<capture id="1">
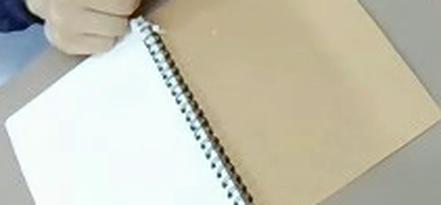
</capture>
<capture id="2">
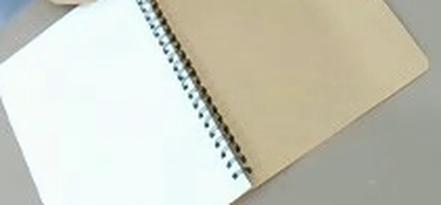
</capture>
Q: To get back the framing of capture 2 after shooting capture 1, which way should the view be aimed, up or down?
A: Down
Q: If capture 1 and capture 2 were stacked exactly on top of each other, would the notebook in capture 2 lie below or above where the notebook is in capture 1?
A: Above
